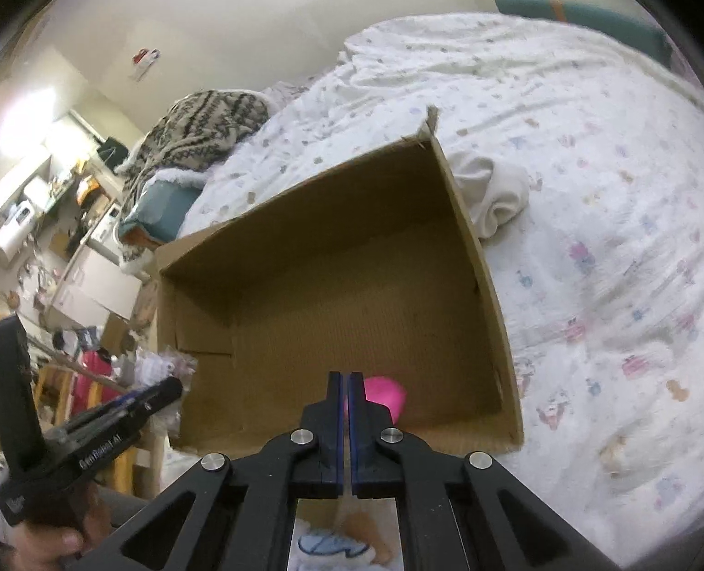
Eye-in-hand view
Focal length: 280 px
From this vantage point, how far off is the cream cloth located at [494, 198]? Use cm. Seen from the camera, the cream cloth located at [494, 198] lies at a depth of 22.5 centimeters.
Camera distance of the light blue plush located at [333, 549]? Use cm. Measured from the camera, the light blue plush located at [333, 549] is 13.3 centimeters away.
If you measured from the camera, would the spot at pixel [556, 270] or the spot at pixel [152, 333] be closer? In this photo, of the spot at pixel [556, 270] and the spot at pixel [152, 333], the one closer to the camera is the spot at pixel [556, 270].
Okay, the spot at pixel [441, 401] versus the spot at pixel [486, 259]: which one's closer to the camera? Between the spot at pixel [441, 401] and the spot at pixel [486, 259], the lens is nearest to the spot at pixel [441, 401].
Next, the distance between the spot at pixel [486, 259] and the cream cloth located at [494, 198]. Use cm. The actual distance between the spot at pixel [486, 259] and the cream cloth located at [494, 198] is close to 6.0 centimeters.
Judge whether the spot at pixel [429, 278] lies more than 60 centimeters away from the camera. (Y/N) N
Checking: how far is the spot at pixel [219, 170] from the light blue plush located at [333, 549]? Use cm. Taking depth into account, the spot at pixel [219, 170] and the light blue plush located at [333, 549] are 77.3 centimeters apart.
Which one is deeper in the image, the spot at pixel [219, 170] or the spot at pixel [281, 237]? Of the pair the spot at pixel [281, 237] and the spot at pixel [219, 170], the one farther out is the spot at pixel [219, 170].
